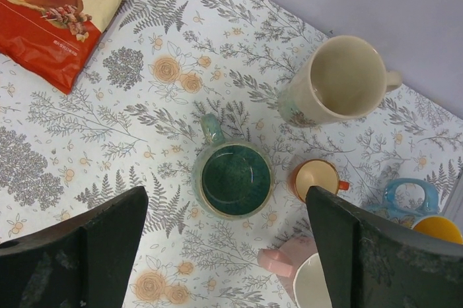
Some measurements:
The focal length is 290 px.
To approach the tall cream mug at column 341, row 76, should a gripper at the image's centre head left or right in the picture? Right.
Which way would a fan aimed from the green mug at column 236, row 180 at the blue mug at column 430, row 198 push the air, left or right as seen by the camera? Right.
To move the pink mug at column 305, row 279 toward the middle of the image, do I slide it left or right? Left.
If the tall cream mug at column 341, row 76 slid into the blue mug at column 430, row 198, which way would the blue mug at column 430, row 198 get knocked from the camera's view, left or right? Right.
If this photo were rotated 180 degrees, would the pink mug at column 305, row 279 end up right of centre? No.
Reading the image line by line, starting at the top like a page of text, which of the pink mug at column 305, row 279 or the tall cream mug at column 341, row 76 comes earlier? The tall cream mug.
